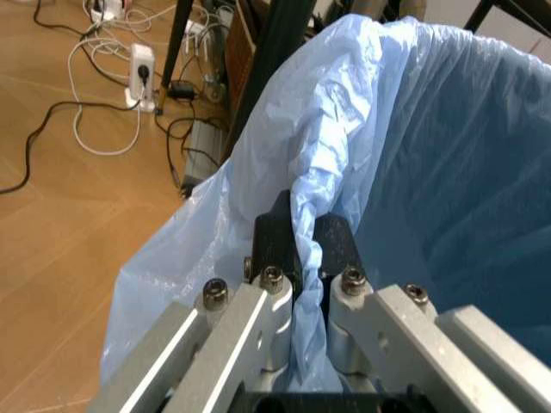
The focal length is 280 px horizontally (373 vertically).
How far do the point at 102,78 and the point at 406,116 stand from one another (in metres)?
1.171

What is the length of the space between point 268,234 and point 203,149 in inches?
35.93

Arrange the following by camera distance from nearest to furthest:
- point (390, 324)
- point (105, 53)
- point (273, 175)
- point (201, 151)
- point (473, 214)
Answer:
point (390, 324) → point (273, 175) → point (473, 214) → point (201, 151) → point (105, 53)

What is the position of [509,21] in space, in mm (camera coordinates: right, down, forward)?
(1309, -770, 1539)

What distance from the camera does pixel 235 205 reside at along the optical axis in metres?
0.148

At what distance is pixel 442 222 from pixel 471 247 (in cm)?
2.6

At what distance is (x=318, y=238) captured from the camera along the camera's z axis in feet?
0.349

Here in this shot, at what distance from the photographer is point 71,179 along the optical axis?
75.2cm

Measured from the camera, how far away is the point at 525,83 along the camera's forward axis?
0.160 metres

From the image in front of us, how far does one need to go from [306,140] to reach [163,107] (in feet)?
3.562

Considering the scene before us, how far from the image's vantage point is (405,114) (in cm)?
17.2

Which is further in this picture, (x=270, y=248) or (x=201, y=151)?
(x=201, y=151)

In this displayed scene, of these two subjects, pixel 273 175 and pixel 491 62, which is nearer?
pixel 273 175

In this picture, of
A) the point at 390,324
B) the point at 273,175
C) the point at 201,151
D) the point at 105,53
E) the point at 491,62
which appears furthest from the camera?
the point at 105,53

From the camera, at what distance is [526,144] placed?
0.170 meters

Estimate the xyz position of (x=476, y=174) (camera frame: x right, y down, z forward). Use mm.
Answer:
(137, -17, 187)

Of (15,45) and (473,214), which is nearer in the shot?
(473,214)

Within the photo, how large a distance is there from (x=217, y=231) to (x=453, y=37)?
0.501 feet

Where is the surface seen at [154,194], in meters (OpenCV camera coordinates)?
(-0.361, -0.027, 0.841)

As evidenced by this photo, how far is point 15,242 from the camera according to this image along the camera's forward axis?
2.014 feet

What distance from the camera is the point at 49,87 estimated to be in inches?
35.54

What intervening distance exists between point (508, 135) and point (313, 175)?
15.0 centimetres

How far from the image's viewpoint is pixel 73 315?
582mm
